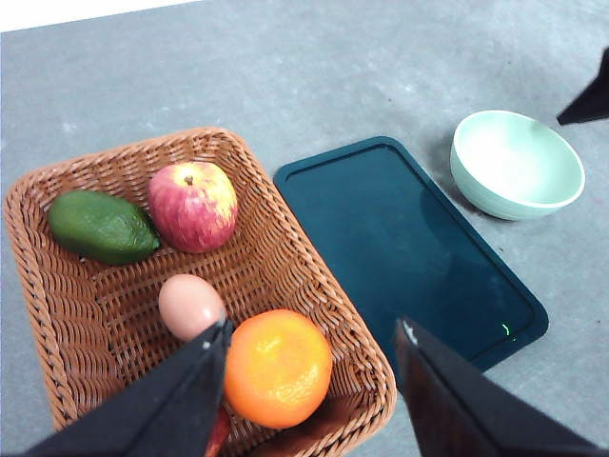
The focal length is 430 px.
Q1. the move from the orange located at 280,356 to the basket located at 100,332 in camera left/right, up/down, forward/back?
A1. 5.5 inches left, 0.2 inches up, 1.8 inches forward

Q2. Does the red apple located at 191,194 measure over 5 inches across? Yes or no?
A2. No

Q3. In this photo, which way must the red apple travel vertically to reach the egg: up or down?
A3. Down

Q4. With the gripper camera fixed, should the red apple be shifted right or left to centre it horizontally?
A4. Right

